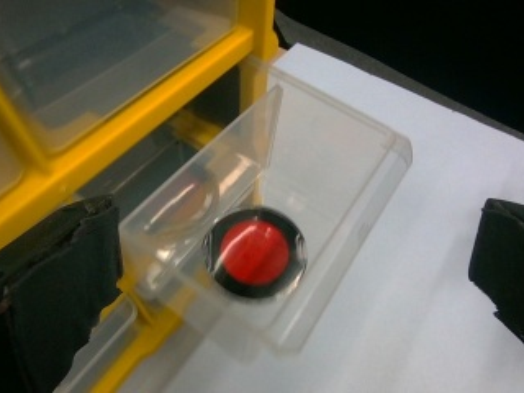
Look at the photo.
I'm wondering whether the red disc at (x=252, y=243) is less wide than 100 mm. Reply YES or NO.
Answer:
YES
What's the z-distance of the red disc at (x=252, y=243) from the camera (millimeters)? Number only.
Answer:
214
